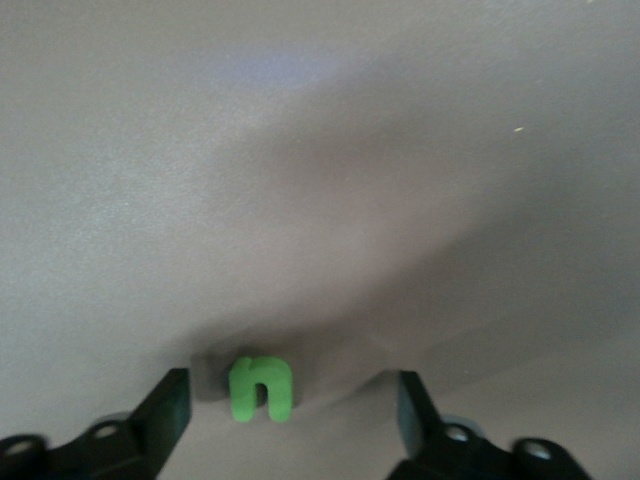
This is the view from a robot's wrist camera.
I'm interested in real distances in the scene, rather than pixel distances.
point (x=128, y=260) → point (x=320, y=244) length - 0.07 m
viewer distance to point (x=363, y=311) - 0.15 m
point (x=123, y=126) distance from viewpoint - 0.14 m
